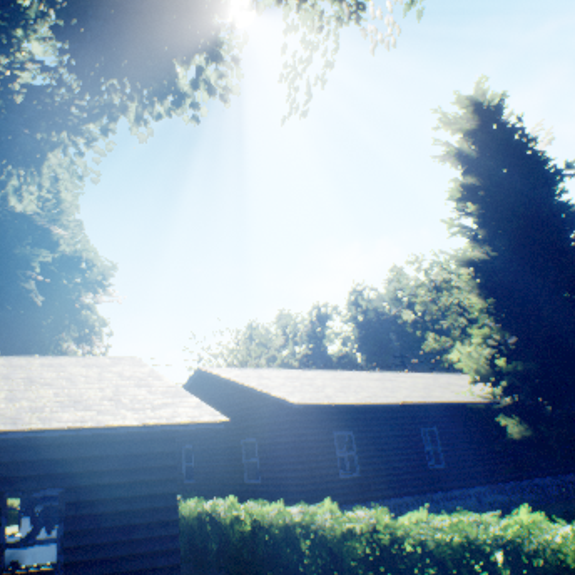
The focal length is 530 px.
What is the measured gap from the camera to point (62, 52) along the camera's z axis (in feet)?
27.9

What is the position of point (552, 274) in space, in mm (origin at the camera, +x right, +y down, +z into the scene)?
(11947, -789, 27429)

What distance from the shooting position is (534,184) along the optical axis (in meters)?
26.7

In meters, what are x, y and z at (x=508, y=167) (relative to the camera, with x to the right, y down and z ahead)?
(10.94, -6.22, 28.92)

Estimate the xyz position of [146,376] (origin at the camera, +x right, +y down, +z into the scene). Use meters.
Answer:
(-3.52, 2.17, 13.07)

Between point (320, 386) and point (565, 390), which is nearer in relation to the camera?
point (320, 386)

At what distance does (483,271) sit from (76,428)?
23422mm

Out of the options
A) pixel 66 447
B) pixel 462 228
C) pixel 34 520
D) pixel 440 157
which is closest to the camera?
pixel 66 447

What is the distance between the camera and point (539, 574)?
28.5 feet

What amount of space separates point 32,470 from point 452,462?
66.5 feet

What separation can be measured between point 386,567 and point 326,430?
10.7m

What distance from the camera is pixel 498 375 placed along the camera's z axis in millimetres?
25794

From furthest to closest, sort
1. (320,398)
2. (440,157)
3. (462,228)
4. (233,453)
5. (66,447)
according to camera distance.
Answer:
(440,157)
(462,228)
(233,453)
(320,398)
(66,447)

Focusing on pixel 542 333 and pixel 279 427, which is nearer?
pixel 279 427

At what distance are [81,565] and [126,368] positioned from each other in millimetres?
5380

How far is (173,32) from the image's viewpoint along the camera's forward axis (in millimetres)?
9683

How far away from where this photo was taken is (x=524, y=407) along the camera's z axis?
2589cm

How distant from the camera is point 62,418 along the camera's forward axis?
891 cm

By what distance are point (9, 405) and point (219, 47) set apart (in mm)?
8012

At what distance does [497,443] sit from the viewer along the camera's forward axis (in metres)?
25.7

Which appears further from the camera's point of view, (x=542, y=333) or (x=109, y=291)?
(x=109, y=291)

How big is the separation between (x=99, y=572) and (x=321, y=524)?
458 cm

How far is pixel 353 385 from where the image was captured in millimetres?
25446
